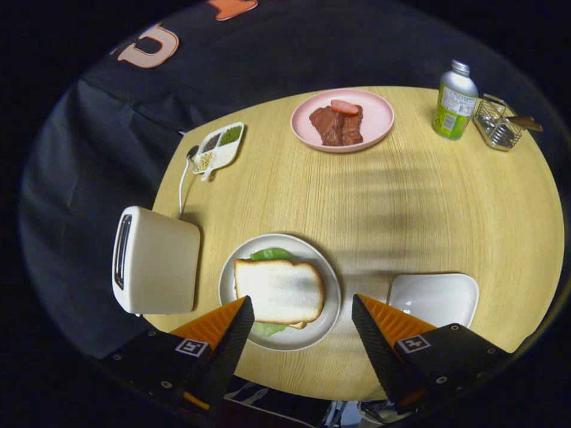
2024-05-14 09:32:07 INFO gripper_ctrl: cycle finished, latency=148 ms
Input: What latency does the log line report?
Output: 148 ms
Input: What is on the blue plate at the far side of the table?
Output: The plate is pink, not blue; it holds brown, meat-like pieces.
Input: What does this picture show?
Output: A wooden table seen from above holds a sandwich on a plate, a toaster, a pink plate of brown food, a bottle and a few other dishes, with two gripper jaws in the foreground.
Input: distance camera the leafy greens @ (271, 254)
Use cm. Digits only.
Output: 28.4
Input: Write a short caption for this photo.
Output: A robot's grippers reach toward a table set with a sandwich and other food.
